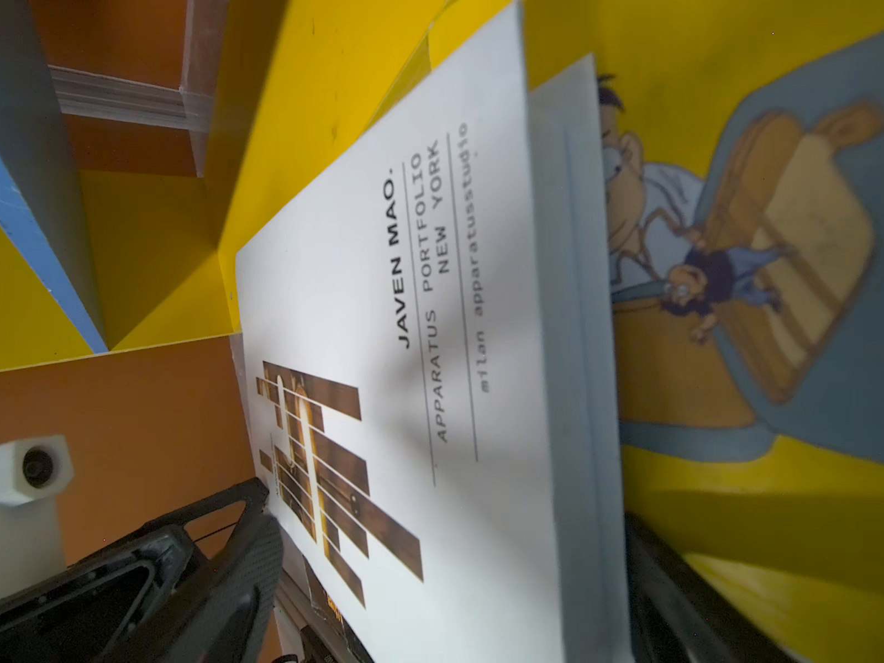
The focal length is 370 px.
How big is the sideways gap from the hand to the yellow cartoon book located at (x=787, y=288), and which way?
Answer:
Close to 2.3 in right.
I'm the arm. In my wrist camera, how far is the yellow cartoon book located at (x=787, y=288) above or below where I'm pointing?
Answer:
Moving 2.5 in up aligns it.
